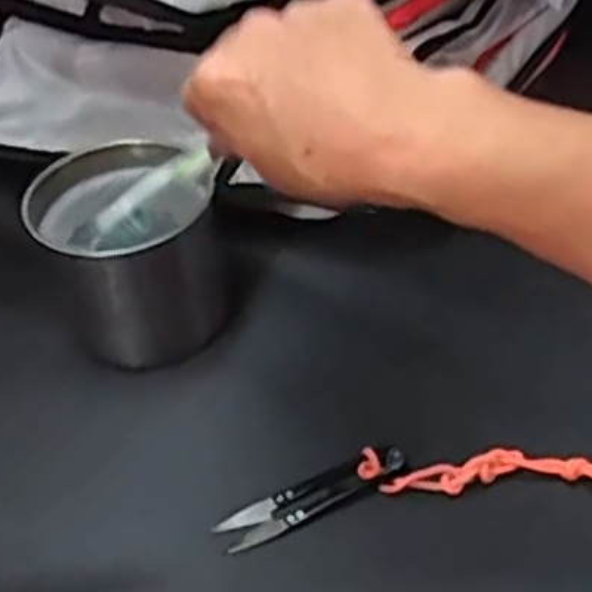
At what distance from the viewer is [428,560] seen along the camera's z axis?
0.46 metres

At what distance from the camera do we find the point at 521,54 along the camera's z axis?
650mm

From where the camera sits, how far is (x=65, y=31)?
2.308 ft

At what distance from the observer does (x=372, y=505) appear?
0.48 metres

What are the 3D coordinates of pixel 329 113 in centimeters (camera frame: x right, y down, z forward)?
(1.3, -6.7, 37.0)

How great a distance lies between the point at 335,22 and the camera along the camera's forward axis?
38.8 centimetres

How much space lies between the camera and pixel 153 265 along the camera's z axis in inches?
21.37

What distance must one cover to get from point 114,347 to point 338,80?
249mm

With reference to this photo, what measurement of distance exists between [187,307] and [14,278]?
121 millimetres

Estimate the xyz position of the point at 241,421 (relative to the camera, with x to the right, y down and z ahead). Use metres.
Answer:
(-0.032, 0.074, 0.570)

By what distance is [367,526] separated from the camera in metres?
0.47

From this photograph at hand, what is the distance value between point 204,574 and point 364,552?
0.08 m

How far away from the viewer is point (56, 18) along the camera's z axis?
28.10 inches

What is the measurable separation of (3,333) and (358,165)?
0.30 metres

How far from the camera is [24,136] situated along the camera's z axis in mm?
706

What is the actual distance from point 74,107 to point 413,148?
0.41 meters

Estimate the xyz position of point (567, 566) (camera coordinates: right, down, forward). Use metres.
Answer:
(0.126, 0.125, 0.439)
